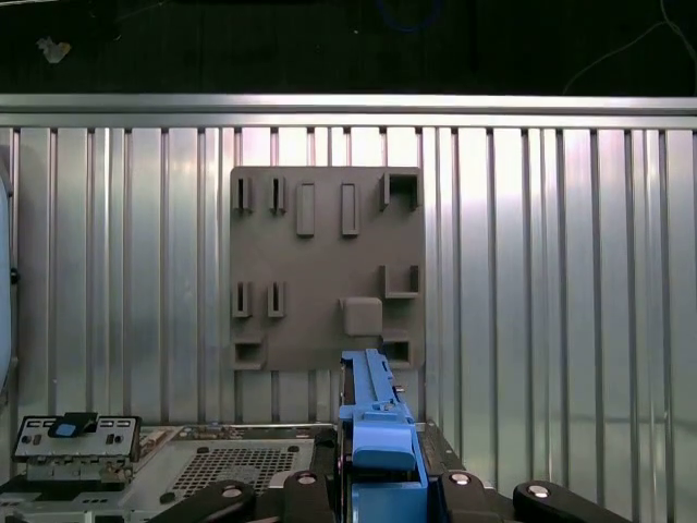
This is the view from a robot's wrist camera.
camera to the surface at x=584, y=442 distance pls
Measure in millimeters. It's roughly 475 mm from the lens.
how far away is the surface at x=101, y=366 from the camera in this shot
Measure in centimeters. It's roughly 45.6 cm from the lens.
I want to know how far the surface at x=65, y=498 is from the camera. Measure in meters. Estimated at 0.305 m.
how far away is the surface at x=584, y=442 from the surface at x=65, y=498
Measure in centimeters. Close to 49.6 cm.
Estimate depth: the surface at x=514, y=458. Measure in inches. About 18.6 in from the camera.
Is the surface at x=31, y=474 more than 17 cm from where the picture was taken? Yes.
